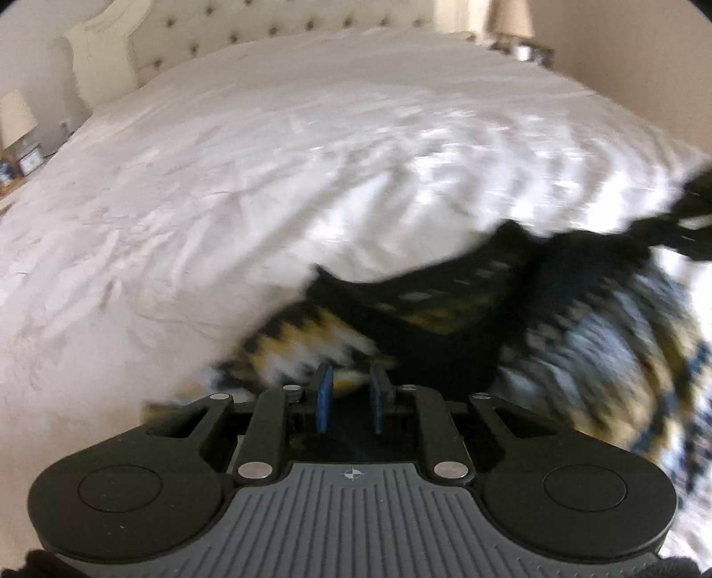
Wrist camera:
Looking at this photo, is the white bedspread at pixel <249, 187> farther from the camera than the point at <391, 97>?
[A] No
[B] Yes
[A]
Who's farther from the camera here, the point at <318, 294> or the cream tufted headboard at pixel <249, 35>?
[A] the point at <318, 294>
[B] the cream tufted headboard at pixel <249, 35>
[B]
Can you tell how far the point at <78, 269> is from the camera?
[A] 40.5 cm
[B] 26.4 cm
[B]
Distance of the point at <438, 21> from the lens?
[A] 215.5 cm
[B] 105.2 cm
[B]
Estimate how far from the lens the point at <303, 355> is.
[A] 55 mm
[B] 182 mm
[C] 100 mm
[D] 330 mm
[B]
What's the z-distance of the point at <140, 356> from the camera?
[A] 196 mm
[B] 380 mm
[A]
